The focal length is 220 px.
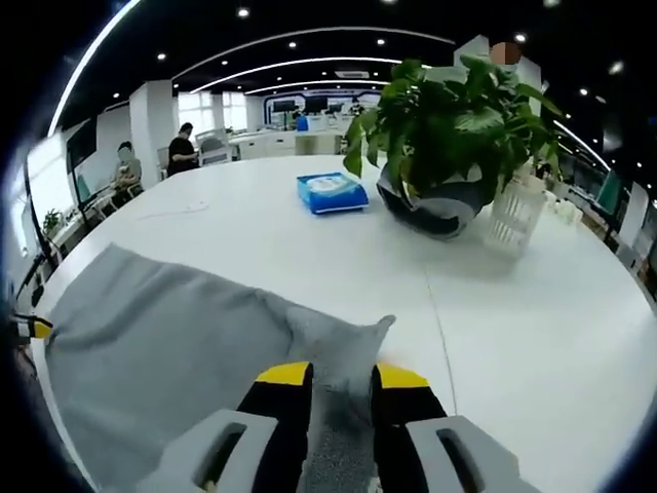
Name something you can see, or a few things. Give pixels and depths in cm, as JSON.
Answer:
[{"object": "potted plant", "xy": [452, 123], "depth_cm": 18.1}, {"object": "white ribbed cup", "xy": [513, 217], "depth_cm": 23.1}, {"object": "blue wipes pack", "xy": [332, 190], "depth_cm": 37.8}]

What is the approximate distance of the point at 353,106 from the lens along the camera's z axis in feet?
14.797

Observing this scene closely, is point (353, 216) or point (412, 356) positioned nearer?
point (412, 356)

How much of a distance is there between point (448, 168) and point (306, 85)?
7002mm

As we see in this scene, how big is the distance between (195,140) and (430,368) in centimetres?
312.5

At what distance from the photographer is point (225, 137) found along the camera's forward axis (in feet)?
6.878

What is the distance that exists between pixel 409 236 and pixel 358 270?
0.117 meters

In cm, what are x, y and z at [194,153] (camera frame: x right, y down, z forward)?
(-182.3, -140.3, 203.8)

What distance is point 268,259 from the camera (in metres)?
0.275

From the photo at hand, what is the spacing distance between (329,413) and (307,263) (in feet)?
0.589

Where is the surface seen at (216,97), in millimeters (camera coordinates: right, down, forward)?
(-3420, -4676, 3970)

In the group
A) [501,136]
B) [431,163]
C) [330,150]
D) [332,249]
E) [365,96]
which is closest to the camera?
[501,136]

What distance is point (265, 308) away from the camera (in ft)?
0.664

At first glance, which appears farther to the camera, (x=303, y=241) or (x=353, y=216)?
(x=353, y=216)

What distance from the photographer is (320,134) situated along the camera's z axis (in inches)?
99.62

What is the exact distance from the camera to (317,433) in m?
0.112

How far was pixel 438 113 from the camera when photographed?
0.199 m

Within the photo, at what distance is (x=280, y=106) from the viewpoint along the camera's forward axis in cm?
428.1
